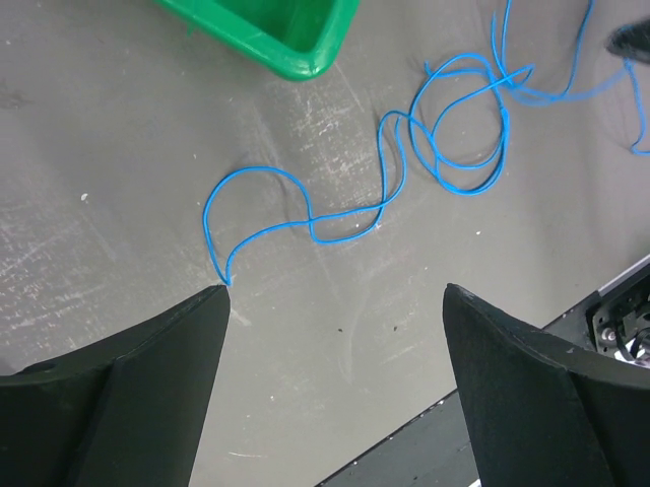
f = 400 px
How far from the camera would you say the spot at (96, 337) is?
9.4in
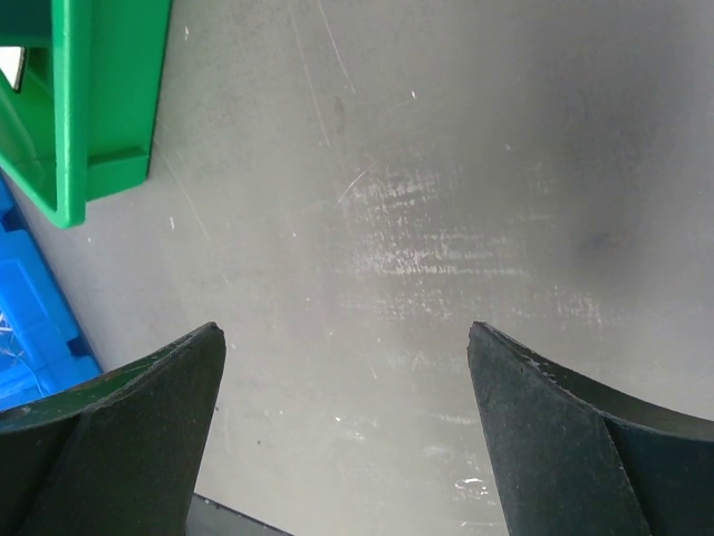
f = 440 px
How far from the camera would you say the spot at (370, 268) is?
8.6in
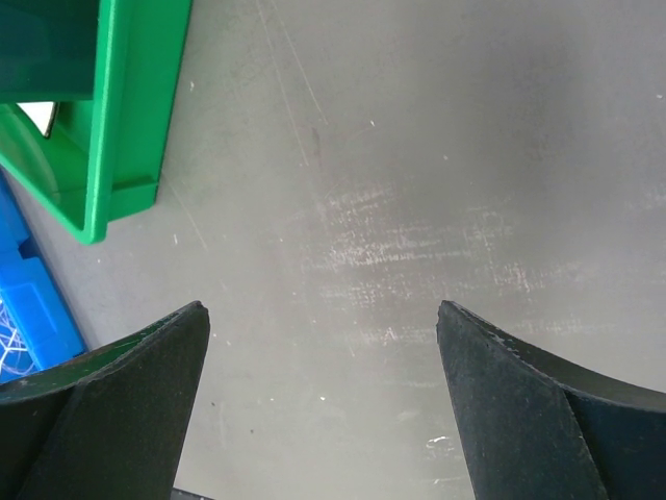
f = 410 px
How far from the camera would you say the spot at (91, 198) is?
10.7in
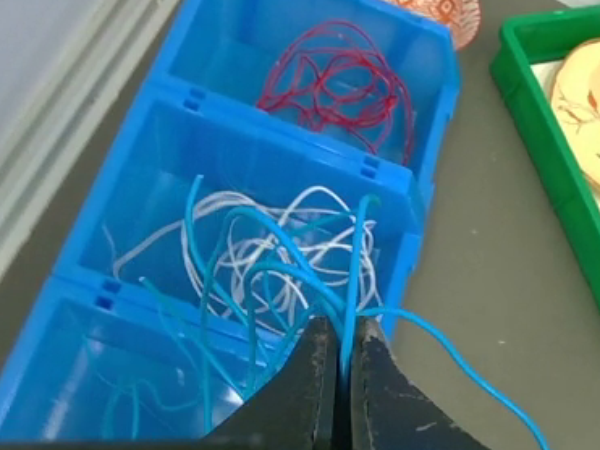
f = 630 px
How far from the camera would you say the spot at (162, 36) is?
24.3in
